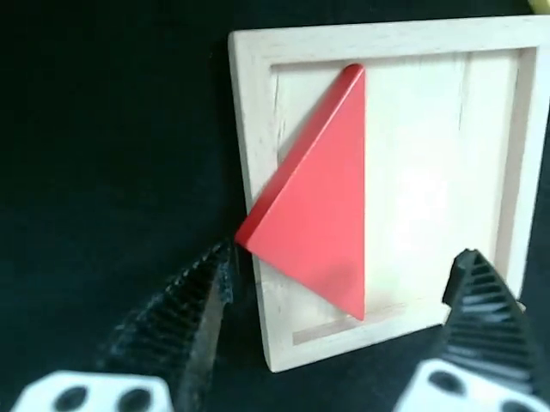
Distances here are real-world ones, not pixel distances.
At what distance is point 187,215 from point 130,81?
1.76 inches

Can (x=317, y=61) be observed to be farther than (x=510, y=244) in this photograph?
No

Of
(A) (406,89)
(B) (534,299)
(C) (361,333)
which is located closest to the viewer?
(A) (406,89)

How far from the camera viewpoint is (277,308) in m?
0.146

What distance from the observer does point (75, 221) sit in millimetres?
118

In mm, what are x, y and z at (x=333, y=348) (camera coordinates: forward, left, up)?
(164, -27, -62)

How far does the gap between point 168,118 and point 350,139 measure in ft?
0.190

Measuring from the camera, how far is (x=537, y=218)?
0.192m

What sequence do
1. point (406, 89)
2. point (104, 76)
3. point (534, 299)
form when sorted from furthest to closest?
point (534, 299), point (406, 89), point (104, 76)

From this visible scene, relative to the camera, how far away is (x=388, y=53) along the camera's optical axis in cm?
13.1

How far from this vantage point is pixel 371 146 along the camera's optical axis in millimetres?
143

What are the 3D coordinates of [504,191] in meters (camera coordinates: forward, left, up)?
(0.169, -0.101, 0.004)

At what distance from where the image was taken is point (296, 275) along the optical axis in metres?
0.134

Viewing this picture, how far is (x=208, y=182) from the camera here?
0.421 feet

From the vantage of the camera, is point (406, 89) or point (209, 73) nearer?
point (209, 73)

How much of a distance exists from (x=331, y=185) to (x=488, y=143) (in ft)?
0.257

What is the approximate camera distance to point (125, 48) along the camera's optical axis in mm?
109

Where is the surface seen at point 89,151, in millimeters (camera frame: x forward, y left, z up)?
(114, 52, 14)

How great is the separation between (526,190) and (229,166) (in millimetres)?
126

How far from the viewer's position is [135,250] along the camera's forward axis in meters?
0.127

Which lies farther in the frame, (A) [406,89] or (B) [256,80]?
(A) [406,89]

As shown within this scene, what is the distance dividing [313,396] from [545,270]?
0.459 feet

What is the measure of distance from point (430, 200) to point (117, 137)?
0.122m
